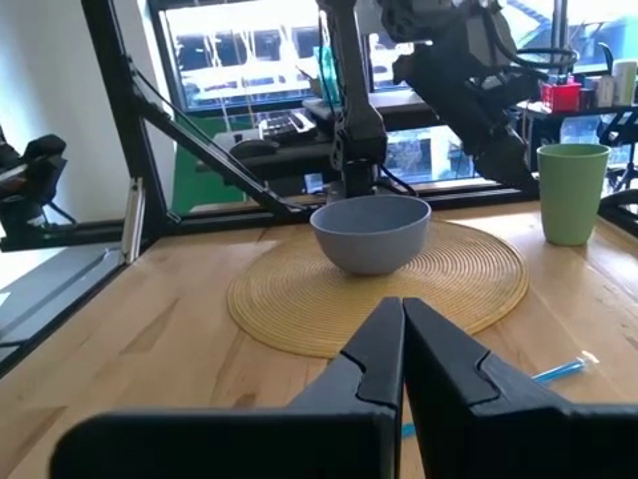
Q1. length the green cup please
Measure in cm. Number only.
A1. 14

